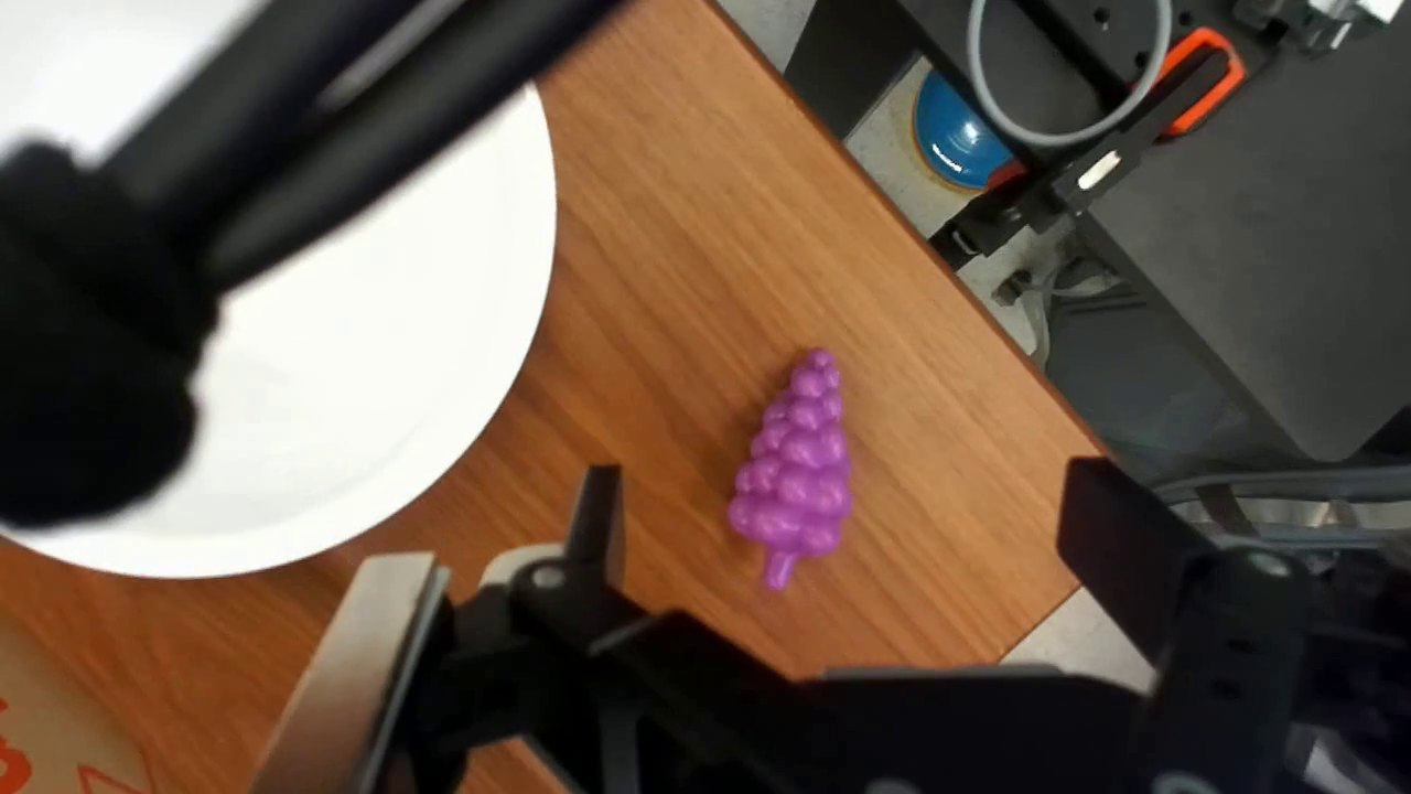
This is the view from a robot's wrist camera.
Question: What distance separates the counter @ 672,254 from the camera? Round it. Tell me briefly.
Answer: 0.30 meters or so.

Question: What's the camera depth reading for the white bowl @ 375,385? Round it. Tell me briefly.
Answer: Around 0.28 meters.

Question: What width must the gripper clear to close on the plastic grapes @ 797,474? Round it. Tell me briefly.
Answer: Best guess: 0.04 meters.

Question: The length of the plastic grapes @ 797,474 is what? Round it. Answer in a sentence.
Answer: I'd say 0.08 meters.

